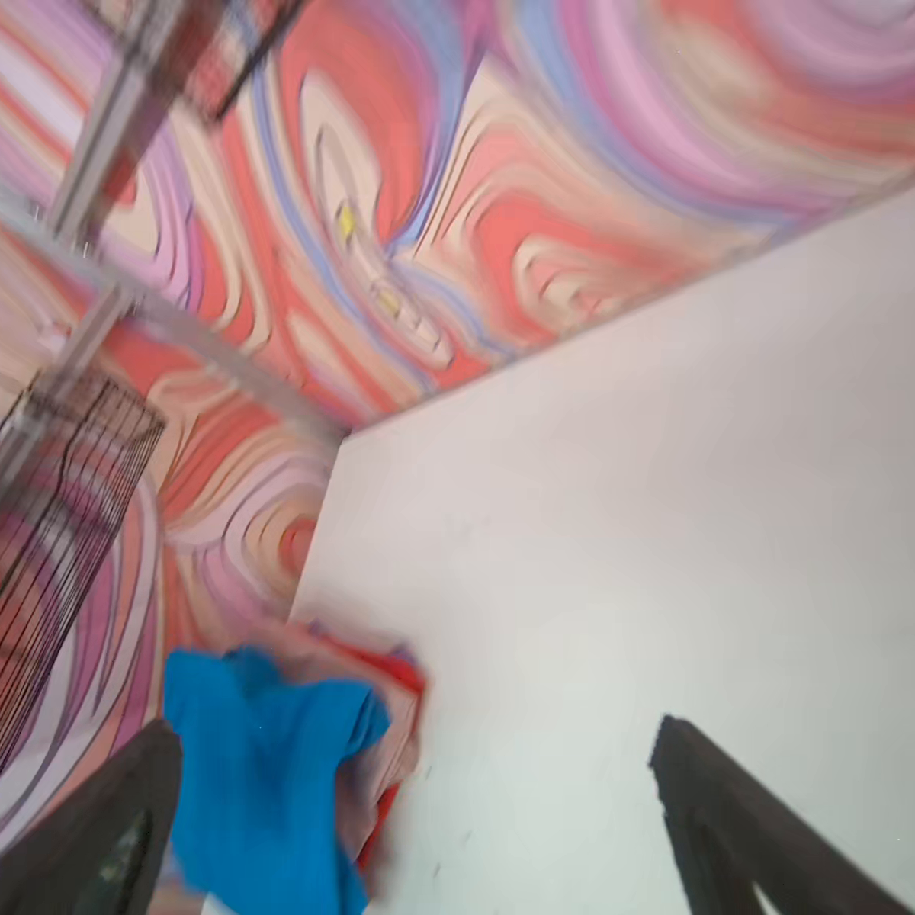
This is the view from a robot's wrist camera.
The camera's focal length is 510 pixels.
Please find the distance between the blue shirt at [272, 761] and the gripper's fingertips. Around 41.9 cm, I'd say.
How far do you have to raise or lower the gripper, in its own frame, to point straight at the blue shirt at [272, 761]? You'd move 33.4 cm down.
